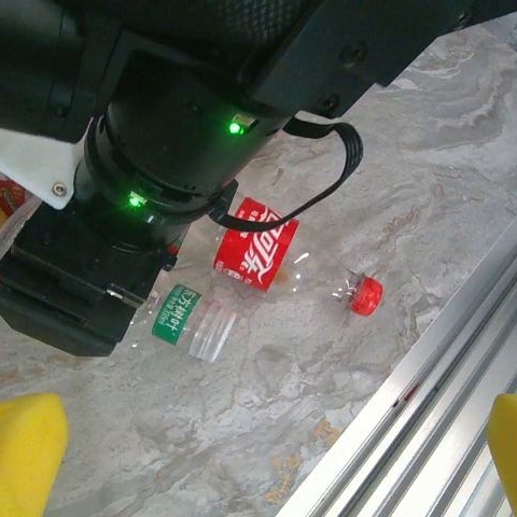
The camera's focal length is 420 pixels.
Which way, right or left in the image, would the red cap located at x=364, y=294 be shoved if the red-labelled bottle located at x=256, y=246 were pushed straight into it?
right

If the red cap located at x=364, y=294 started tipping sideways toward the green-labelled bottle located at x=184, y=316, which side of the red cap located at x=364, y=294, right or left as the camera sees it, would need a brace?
left

